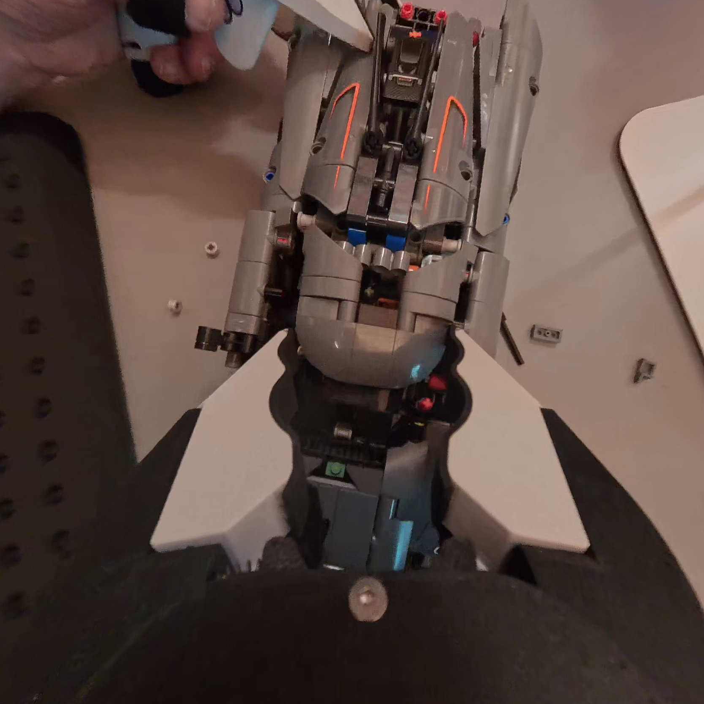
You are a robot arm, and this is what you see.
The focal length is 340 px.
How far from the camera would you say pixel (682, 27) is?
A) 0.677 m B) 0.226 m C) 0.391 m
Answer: B) 0.226 m
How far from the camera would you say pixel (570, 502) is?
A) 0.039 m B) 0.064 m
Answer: B) 0.064 m
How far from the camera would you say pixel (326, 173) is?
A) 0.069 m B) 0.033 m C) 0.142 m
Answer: C) 0.142 m
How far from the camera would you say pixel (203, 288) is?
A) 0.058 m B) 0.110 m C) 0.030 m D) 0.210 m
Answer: D) 0.210 m
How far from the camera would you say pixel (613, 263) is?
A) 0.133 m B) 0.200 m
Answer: B) 0.200 m
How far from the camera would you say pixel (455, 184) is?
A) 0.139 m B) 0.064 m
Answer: A) 0.139 m
